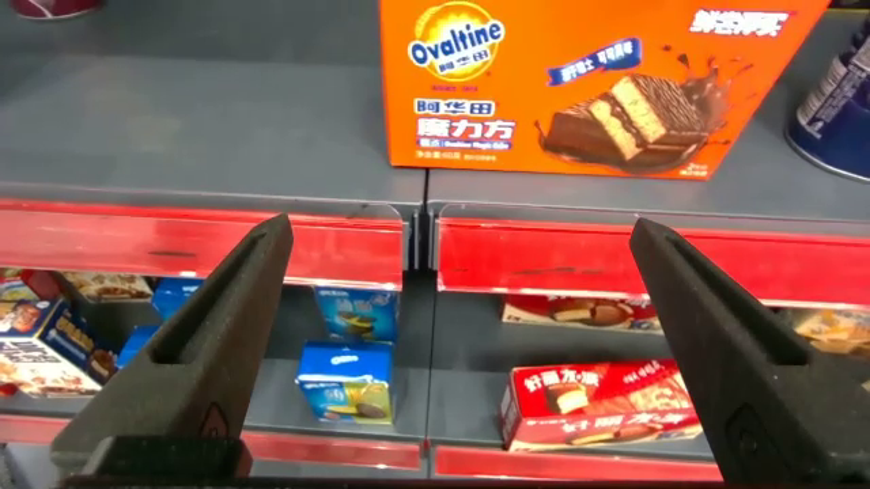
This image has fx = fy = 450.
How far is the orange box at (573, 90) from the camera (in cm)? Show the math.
Physical size: about 17.4 cm
Endpoints: (384, 90), (768, 90)
Apparent size = 768 - 384 = 384 px
Depth = focal length * physical size / apparent size = 450 * 17.4 / 384 = 20.4 cm
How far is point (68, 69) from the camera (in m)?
0.316
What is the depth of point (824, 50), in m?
0.326
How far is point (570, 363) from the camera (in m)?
0.597
